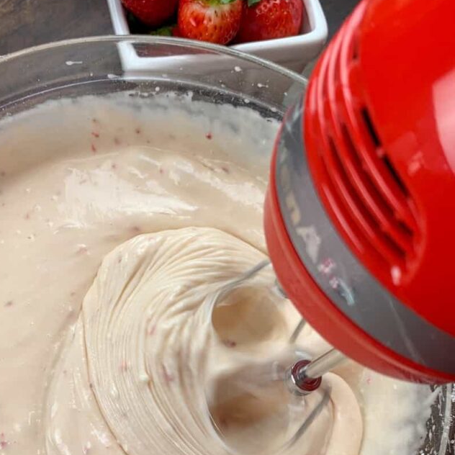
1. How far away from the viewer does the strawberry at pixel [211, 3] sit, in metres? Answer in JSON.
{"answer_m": 0.464}
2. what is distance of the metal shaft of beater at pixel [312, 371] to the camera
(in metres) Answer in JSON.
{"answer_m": 0.399}
